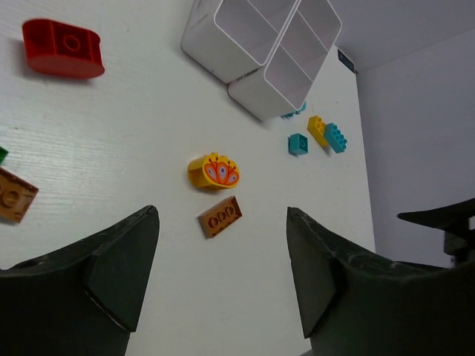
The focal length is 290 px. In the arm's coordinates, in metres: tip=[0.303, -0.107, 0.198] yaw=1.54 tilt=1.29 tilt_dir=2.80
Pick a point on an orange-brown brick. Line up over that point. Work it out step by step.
Orange-brown brick: at (223, 214)
Going straight down, the gripper lands at: (85, 234)
Error right in the picture ≈ 0.169 m
Error up in the picture ≈ 0.037 m
Picture right, in the arm's axes = (cos(yaw), sin(yaw)) = (cos(1.54), sin(1.54)) = (0.031, 1.000)
Picture up, in the arm's axes = (-sin(yaw), cos(yaw)) = (-1.000, 0.031)
Move = error right × picture right + error up × picture up = 0.169 × (0.031, 1.000) + 0.037 × (-1.000, 0.031) = (-0.032, 0.170) m
New position = tip + move = (0.303, -0.107) + (-0.032, 0.170) = (0.271, 0.063) m
Distance to move = √((-0.032)² + 0.170²) = 0.173 m
Lined up before moving (within 0.02 m)? 0.173 ≥ 0.02, so no
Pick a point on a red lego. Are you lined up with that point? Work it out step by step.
Red lego: at (63, 50)
Going straight down, the gripper lands at: (85, 234)
Error right in the picture ≈ -0.056 m
Error up in the picture ≈ 0.148 m
Picture right, in the arm's axes = (cos(yaw), sin(yaw)) = (cos(1.54), sin(1.54)) = (0.031, 1.000)
Picture up, in the arm's axes = (-sin(yaw), cos(yaw)) = (-1.000, 0.031)
Move = error right × picture right + error up × picture up = -0.056 × (0.031, 1.000) + 0.148 × (-1.000, 0.031) = (-0.150, -0.051) m
New position = tip + move = (0.303, -0.107) + (-0.150, -0.051) = (0.153, -0.158) m
Distance to move = √((-0.150)² + (-0.051)²) = 0.158 m
Lined up (within 0.02 m)? 0.158 ≥ 0.02, so no
